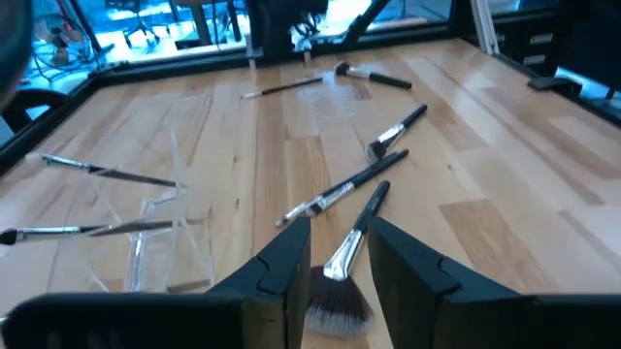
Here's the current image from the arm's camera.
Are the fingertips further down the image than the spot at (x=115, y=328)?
No.
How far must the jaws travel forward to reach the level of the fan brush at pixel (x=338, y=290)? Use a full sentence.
The gripper's remaining advance to be level with the fan brush at pixel (x=338, y=290) is 8.5 cm.
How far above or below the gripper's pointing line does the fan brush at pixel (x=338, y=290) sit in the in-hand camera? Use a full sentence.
The TCP, moving up or down in the tool frame to center on the fan brush at pixel (x=338, y=290), needs to go 9.6 cm down.
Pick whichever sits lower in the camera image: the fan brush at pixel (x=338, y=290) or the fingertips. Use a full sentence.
In the camera image, the fan brush at pixel (x=338, y=290) appears lower than the fingertips.
